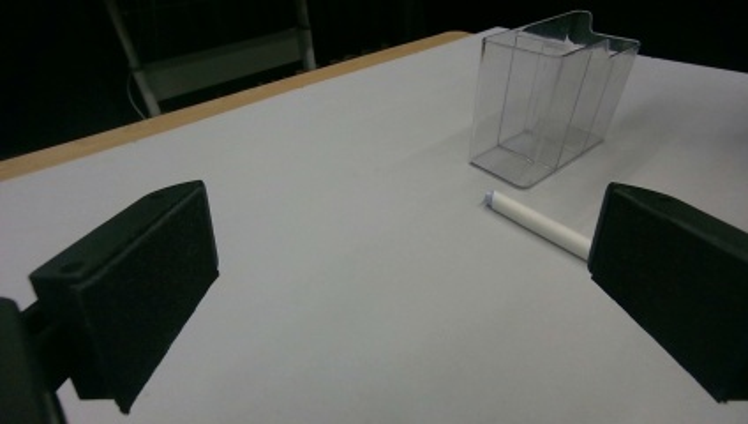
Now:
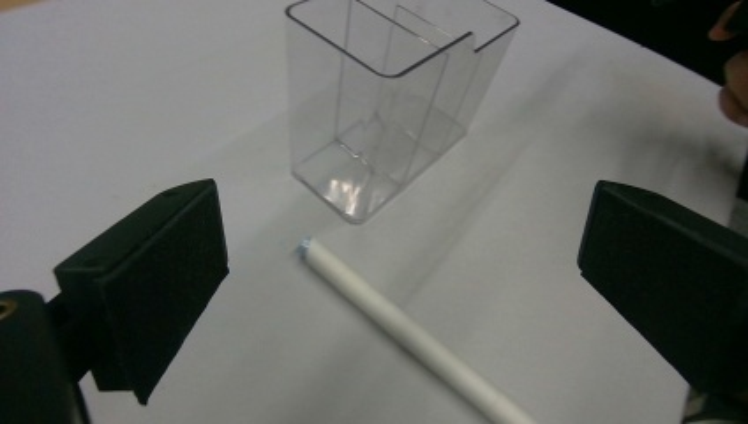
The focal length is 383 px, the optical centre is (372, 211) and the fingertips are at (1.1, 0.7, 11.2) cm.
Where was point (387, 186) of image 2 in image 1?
[544, 170]
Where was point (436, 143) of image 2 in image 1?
[578, 147]
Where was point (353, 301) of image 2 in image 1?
[532, 226]
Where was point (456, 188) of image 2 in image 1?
[599, 176]
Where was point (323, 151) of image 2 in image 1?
[491, 151]
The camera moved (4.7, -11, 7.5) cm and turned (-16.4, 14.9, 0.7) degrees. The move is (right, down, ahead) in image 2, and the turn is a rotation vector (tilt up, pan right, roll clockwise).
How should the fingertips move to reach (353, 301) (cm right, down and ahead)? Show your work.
Same point in image 1: (532, 226)
Lens distortion: small
Without the rotation = (532, 226) rotated by (16.4, -14.9, -0.7) degrees = (426, 115)
Parallax in y = 115 - 301 = -186 px
Pixels from centre = 115 - 211 = -96 px
Depth = (focal length * move down - pixels from centre * move ahead) / parallax = (383 * (-11) - (-96) * 7.5) / (-186) = (-4213 - (-720)) / (-186) = -3493 / (-186) = 18.8 cm
Right of the camera = (x - centre x) * depth / focal length = (353 - 372) * 18.8 / 383 = -0.9 cm
Down from the camera = (y - centre y) * depth / focal length = (301 - 211) * 18.8 / 383 = 4.4 cm
Offset = (right, down, depth) - fingertips = (-0.9, 4.4, 18.8) - (1.1, 0.7, 11.2) = (-2.0, 3.7, 7.6) cm
If I closed now, would that point be between the fingertips? no
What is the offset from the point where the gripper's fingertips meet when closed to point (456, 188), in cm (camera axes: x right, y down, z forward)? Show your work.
Same point in image 1: (599, 176)
Lens distortion: small
Without the rotation = (599, 176) rotated by (16.4, -14.9, -0.7) degrees = (489, 67)
Parallax in y = 67 - 188 = -121 px
Pixels from centre = 67 - 211 = -144 px
Depth = (focal length * move down - pixels from centre * move ahead) / parallax = (383 * (-11) - (-144) * 7.5) / (-121) = (-4213 - (-1080)) / (-121) = -3133 / (-121) = 25.9 cm
Right of the camera = (x - centre x) * depth / focal length = (456 - 372) * 25.9 / 383 = 5.7 cm
Down from the camera = (y - centre y) * depth / focal length = (188 - 211) * 25.9 / 383 = -1.6 cm
Offset = (right, down, depth) - fingertips = (5.7, -1.6, 25.9) - (1.1, 0.7, 11.2) = (4.6, -2.3, 14.7) cm
If I closed now, would that point be between the fingertips? no
